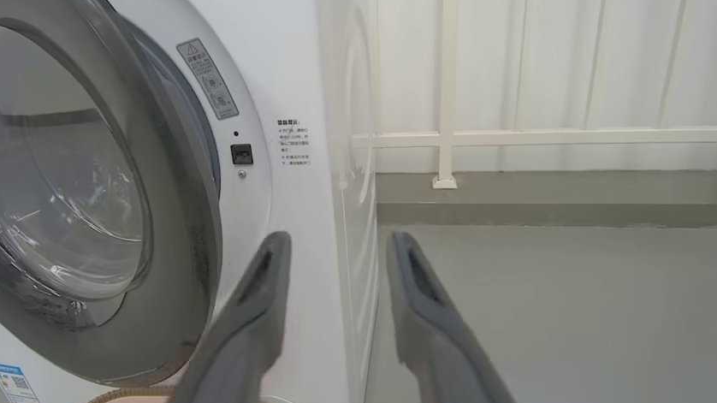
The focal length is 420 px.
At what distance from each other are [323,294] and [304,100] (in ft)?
0.73

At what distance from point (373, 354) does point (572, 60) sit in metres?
1.05

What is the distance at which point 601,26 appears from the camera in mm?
1201

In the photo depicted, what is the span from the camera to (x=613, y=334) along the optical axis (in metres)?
0.86

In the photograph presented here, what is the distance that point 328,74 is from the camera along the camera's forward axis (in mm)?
405

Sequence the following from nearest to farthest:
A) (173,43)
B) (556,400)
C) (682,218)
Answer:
(173,43) < (556,400) < (682,218)

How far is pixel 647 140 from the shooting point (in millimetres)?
1306

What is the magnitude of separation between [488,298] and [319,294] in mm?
616

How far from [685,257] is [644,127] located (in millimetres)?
421

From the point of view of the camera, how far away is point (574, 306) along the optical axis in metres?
0.94

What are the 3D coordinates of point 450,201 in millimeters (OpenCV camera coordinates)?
(275, 0, 1312)

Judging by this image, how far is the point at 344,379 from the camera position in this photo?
21.00 inches

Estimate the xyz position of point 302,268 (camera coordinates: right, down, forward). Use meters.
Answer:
(-0.065, 0.076, 0.472)

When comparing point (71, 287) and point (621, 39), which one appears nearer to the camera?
point (71, 287)

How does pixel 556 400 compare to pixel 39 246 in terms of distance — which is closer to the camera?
pixel 39 246

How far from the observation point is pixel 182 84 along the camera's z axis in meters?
0.43

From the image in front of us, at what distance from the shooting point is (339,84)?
45.0 cm

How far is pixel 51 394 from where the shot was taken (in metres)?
0.64

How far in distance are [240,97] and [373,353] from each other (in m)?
0.59

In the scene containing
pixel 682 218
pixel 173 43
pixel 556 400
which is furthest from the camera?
pixel 682 218

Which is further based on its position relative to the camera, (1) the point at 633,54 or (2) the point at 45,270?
(1) the point at 633,54

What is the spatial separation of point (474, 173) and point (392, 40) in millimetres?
529

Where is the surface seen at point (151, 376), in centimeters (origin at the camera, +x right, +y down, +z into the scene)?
(-25.1, 21.1, 48.3)
